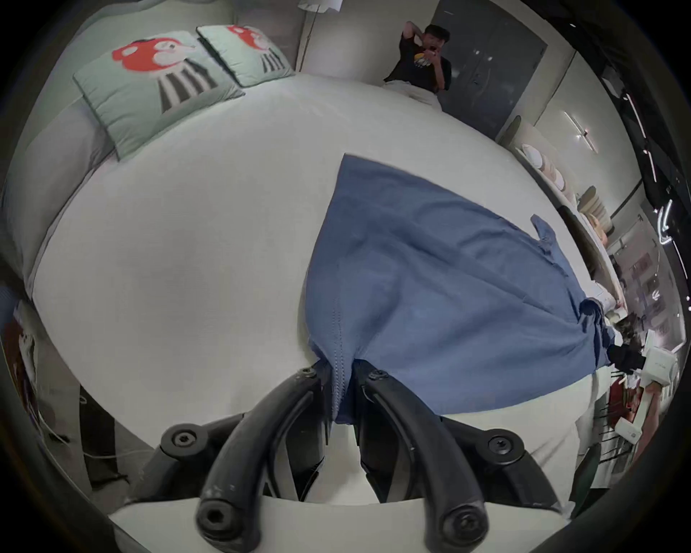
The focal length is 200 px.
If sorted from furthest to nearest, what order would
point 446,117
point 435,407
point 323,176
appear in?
1. point 446,117
2. point 323,176
3. point 435,407

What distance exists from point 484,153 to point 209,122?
2.858 feet

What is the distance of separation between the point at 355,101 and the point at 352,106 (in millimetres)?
80

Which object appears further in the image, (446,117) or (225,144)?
(446,117)

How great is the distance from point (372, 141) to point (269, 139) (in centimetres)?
18.7

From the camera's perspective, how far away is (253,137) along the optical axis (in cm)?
26.6

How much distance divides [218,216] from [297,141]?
0.624 feet

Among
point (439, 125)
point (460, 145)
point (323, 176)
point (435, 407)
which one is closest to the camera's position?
point (435, 407)

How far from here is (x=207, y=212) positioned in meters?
0.178

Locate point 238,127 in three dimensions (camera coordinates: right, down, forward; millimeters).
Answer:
(-198, -274, 278)

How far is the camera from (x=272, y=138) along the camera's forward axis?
0.271 m

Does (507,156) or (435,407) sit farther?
(507,156)

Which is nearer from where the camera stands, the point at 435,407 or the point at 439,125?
the point at 435,407

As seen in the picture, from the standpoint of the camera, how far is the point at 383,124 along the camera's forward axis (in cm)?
40.9

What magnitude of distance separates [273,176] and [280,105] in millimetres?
341

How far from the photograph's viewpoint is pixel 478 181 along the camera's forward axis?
1.232 ft

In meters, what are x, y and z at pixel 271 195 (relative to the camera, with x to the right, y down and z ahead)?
(-0.082, -0.089, 0.205)

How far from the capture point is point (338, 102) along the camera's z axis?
1.479 feet

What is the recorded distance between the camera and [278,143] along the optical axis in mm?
265

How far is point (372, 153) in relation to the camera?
30.2 centimetres

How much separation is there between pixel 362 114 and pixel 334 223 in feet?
1.413

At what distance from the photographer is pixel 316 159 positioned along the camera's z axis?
257 millimetres

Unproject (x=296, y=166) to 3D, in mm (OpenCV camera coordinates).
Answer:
(-65, -145, 240)
